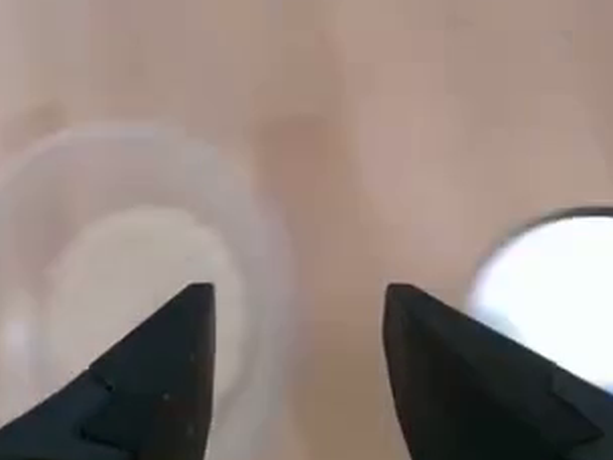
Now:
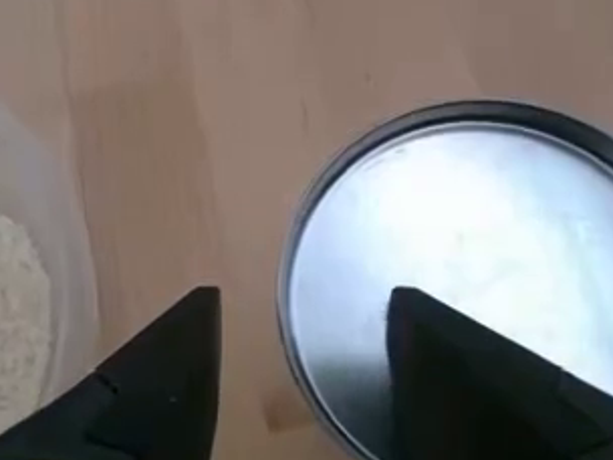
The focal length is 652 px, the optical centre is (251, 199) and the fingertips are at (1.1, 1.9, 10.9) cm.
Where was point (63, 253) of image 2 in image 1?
[253, 259]
